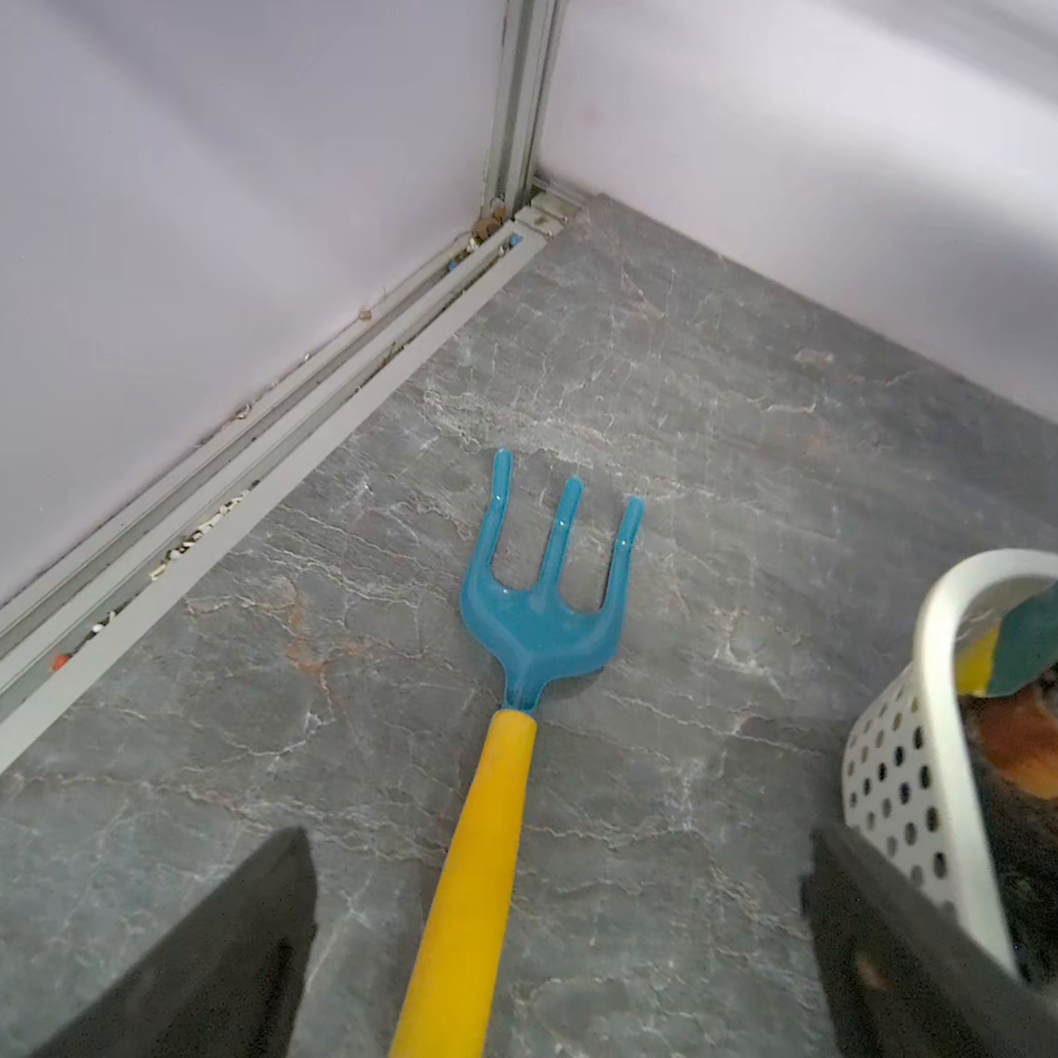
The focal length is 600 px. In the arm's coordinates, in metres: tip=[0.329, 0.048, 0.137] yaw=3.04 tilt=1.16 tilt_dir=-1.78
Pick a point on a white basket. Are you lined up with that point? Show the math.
White basket: pixel (909, 787)
Spot straight below the gripper: (468, 938)
Offset right in the image ≈ 0.135 m
Offset up in the image ≈ 0.038 m
Image right, in the arm's axes = (cos(yaw), sin(yaw)) = (cos(3.04), sin(3.04)) = (-0.995, 0.101)
Image up, in the arm's axes = (-sin(yaw), cos(yaw)) = (-0.101, -0.995)
Move = offset right × image right + offset up × image up = 0.135 × (-0.995, 0.101) + 0.038 × (-0.101, -0.995) = (-0.138, -0.024) m
New position = tip + move = (0.329, 0.048) + (-0.138, -0.024) = (0.191, 0.024) m
Length of the move = √((-0.138)² + (-0.024)²) = 0.140 m
Lined up (within 0.02 m)? 0.140 ≥ 0.02, so no
